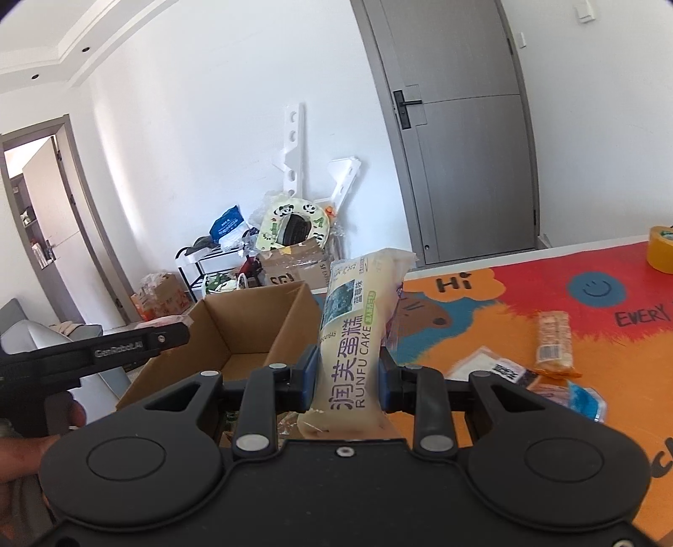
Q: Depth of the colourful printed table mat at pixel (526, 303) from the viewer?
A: Around 35cm.
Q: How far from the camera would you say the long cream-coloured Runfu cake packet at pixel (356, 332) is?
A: Around 13cm.
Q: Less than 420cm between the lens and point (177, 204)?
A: Yes.
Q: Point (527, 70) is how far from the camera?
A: Around 121cm.
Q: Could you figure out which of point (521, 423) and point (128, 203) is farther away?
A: Point (128, 203).
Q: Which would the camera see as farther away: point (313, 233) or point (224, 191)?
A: Point (224, 191).
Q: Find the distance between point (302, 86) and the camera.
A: Around 155cm.
